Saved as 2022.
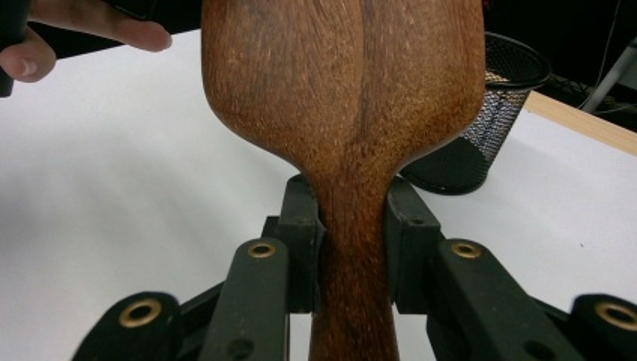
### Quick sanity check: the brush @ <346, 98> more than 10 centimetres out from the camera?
no

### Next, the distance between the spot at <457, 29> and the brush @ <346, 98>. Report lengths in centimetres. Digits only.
3.4

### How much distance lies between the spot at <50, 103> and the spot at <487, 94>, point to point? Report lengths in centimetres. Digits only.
38.9

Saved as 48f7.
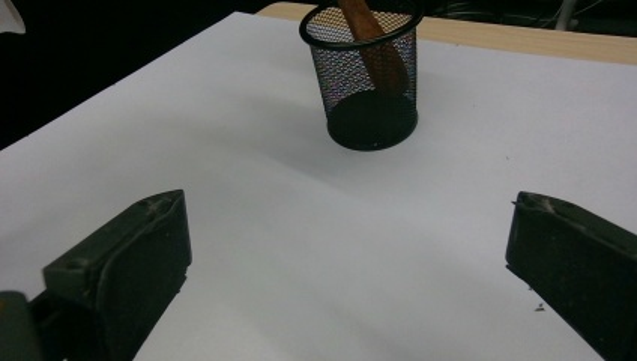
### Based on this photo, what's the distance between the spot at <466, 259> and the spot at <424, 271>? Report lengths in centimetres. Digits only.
2.7

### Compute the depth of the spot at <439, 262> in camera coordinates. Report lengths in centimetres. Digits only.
20.1

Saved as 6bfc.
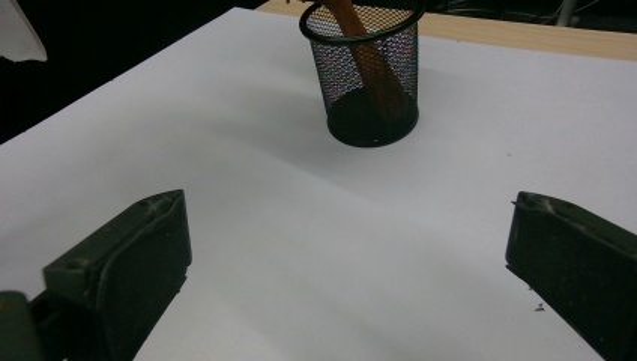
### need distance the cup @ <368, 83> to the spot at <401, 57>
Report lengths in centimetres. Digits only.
2.8

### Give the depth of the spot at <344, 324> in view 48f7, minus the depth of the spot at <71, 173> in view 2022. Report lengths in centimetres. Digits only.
-6.6

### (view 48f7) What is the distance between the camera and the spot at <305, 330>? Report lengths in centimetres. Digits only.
19.0

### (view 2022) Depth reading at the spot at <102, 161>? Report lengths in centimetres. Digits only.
26.6

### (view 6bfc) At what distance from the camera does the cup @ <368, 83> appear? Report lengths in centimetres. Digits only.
23.2

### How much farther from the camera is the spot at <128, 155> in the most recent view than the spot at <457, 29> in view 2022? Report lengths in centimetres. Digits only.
25.5

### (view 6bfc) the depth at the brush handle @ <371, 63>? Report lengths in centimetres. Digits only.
22.1

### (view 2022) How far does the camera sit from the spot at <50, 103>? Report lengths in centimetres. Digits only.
32.1

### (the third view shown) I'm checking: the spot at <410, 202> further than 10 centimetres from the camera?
yes

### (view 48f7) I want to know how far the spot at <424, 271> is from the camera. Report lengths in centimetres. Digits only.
19.9

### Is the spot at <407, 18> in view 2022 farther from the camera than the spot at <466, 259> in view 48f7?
no

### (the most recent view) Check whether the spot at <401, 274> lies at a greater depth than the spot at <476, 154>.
no

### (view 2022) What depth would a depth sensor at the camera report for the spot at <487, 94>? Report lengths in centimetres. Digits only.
19.6

